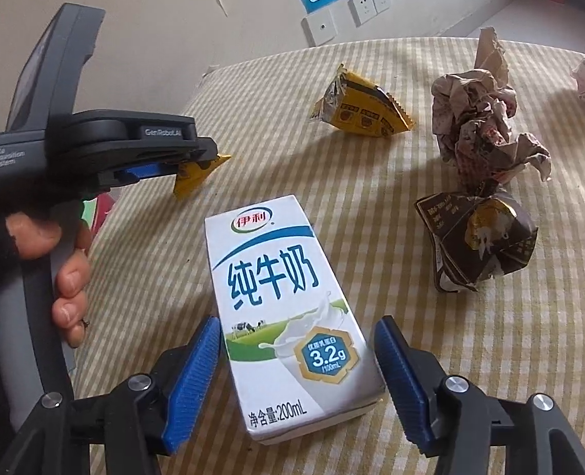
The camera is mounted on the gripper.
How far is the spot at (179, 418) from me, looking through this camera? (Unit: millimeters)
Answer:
71mm.
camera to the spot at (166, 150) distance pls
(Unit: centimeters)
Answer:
14.4cm.
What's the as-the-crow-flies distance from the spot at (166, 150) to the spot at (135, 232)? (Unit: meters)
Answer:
0.154m.
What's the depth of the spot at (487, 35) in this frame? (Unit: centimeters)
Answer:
13.4cm.
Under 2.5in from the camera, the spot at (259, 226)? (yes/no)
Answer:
No.
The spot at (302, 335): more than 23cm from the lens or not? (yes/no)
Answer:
No.
